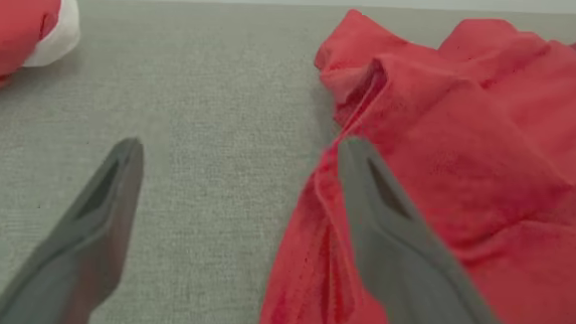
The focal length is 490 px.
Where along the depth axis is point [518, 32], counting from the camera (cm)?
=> 35 cm.
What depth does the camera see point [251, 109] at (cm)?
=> 29 cm.
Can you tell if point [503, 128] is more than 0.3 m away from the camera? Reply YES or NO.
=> NO.
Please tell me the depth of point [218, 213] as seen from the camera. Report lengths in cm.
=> 23 cm.
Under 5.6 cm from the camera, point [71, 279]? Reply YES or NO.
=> NO.
